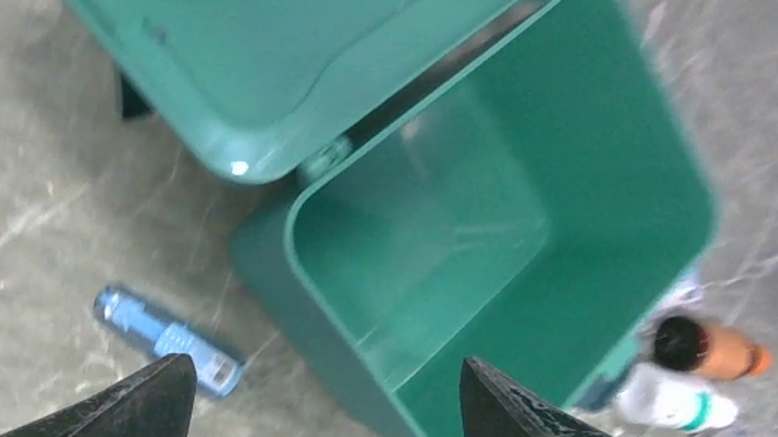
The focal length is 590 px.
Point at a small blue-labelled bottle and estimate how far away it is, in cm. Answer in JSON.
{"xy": [151, 329], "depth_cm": 30.5}
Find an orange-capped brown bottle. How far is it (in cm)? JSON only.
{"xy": [706, 349], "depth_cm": 43.8}
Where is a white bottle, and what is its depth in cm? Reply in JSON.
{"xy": [657, 397], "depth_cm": 42.3}
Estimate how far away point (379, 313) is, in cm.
36.9
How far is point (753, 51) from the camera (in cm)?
51.7
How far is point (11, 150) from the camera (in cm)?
28.6
